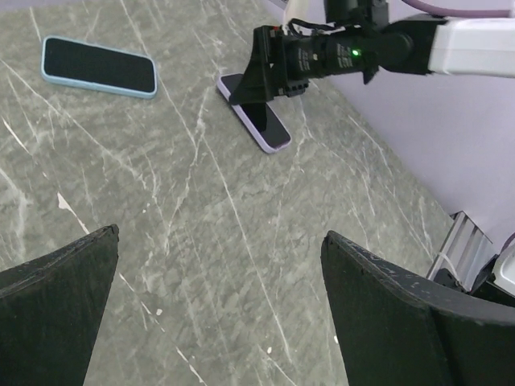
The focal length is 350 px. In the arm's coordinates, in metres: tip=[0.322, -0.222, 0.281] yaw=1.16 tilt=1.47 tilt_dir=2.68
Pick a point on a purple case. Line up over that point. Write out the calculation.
Purple case: pixel (268, 149)
Going straight down, the gripper lands at: (118, 338)
Gap right in the picture ~ 0.178 m
Gap up in the picture ~ 0.297 m
Picture right, in the arm's axes = (cos(yaw), sin(yaw)) = (cos(1.16), sin(1.16)) = (0.399, 0.917)
Picture up, in the arm's axes = (-sin(yaw), cos(yaw)) = (-0.917, 0.399)
Move = gap right * picture right + gap up * picture up = 0.178 * (0.399, 0.917) + 0.297 * (-0.917, 0.399) = (-0.201, 0.282) m
Target = tip + move = (0.322, -0.222) + (-0.201, 0.282) = (0.121, 0.060) m
Distance to move = sqrt((-0.201)**2 + 0.282**2) = 0.346 m
Lined up to begin with (within 0.02 m)? 0.346 >= 0.02, so no
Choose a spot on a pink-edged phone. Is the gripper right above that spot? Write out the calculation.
Pink-edged phone: pixel (258, 118)
Going straight down, the gripper lands at: (118, 338)
Gap right in the picture ~ 0.157 m
Gap up in the picture ~ 0.346 m
Picture right, in the arm's axes = (cos(yaw), sin(yaw)) = (cos(1.16), sin(1.16)) = (0.399, 0.917)
Picture up, in the arm's axes = (-sin(yaw), cos(yaw)) = (-0.917, 0.399)
Move = gap right * picture right + gap up * picture up = 0.157 * (0.399, 0.917) + 0.346 * (-0.917, 0.399) = (-0.255, 0.282) m
Target = tip + move = (0.322, -0.222) + (-0.255, 0.282) = (0.067, 0.060) m
Distance to move = sqrt((-0.255)**2 + 0.282**2) = 0.380 m
Lined up (within 0.02 m)? 0.380 >= 0.02, so no
